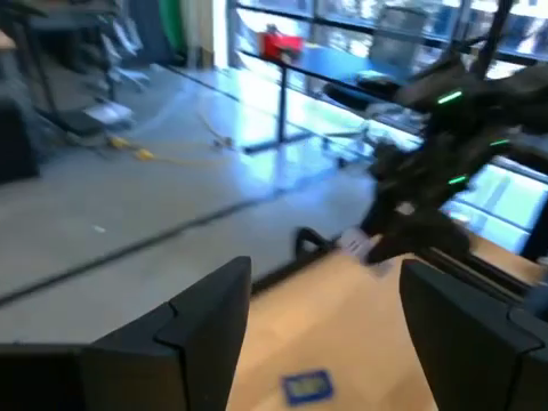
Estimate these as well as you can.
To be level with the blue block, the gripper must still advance 11.1 inches.
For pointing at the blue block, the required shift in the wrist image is down.
